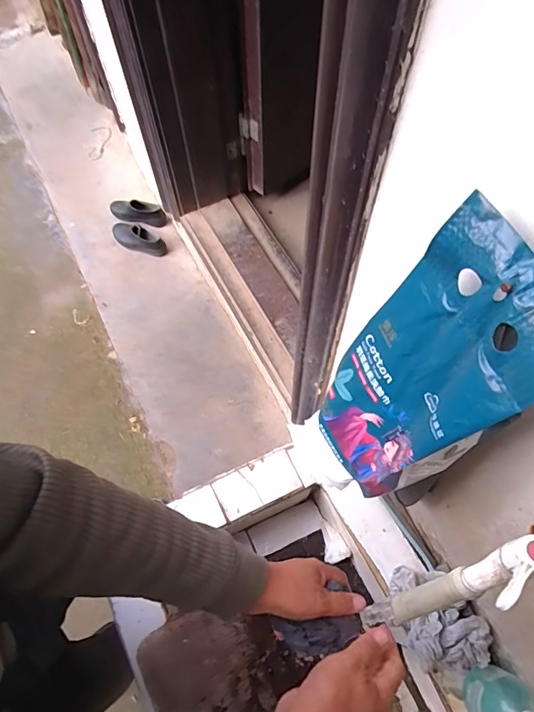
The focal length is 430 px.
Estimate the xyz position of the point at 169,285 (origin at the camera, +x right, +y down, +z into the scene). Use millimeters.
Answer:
(-362, -257, 1593)

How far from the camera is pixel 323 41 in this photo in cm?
42.6

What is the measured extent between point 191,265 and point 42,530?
1402 millimetres

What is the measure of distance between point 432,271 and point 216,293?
1.229m

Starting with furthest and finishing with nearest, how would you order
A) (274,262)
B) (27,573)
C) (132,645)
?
(274,262)
(132,645)
(27,573)

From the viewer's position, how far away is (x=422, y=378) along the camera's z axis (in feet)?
1.211

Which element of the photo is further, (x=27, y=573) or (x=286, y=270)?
(x=286, y=270)

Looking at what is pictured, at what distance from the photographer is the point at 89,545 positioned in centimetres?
33.2

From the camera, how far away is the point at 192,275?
5.274 ft

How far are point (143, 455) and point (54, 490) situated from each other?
109.1 centimetres

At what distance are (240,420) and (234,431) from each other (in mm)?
41

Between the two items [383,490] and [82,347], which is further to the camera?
[82,347]

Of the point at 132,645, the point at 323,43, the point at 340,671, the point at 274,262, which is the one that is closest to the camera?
the point at 340,671

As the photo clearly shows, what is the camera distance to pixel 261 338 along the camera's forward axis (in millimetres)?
1359

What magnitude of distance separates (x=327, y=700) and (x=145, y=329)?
1335 mm

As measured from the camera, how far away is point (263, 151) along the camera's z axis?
1.499 metres

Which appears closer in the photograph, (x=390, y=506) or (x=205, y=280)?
(x=390, y=506)

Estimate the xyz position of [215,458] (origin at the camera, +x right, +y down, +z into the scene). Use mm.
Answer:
(-162, 319, 1304)

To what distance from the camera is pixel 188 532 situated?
0.389 m

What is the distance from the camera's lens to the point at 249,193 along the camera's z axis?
1666mm

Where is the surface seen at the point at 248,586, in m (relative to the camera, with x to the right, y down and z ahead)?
(-0.019, 0.228, 0.407)

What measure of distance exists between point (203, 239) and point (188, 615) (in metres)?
1.270

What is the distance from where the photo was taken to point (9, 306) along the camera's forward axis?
1587 mm
